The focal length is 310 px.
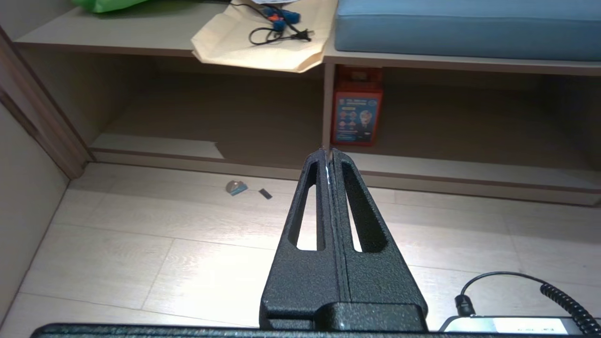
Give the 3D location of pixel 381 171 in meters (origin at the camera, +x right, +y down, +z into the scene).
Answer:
(0.242, 0.001, 0.918)

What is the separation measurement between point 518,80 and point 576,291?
77.0 cm

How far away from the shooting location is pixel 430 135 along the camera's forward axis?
3.328 feet

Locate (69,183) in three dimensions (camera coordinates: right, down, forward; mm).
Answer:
(-768, 40, 1006)

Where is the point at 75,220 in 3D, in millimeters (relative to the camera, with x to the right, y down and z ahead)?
(-677, 150, 912)

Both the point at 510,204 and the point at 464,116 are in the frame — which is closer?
the point at 510,204

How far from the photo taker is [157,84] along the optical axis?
1.25 meters

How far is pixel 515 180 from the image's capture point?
0.88 meters

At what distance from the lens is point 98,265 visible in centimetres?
81.2

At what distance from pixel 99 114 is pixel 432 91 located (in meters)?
1.22

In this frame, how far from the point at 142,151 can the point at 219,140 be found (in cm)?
25.3

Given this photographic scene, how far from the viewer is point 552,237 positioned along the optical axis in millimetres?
838

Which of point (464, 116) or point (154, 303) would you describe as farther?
point (464, 116)

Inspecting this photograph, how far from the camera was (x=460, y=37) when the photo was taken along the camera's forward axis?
25.20 inches

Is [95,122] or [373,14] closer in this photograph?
[373,14]

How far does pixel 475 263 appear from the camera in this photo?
792 millimetres

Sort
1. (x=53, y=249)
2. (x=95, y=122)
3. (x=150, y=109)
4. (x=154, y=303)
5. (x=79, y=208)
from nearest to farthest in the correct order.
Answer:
(x=154, y=303) → (x=53, y=249) → (x=79, y=208) → (x=95, y=122) → (x=150, y=109)

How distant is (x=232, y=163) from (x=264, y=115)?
0.779ft

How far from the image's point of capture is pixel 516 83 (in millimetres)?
1154

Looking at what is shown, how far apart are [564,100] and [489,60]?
62.9 centimetres

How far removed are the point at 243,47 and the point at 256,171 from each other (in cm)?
40.3

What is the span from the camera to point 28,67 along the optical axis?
0.81m

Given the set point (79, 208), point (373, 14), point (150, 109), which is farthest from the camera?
point (150, 109)
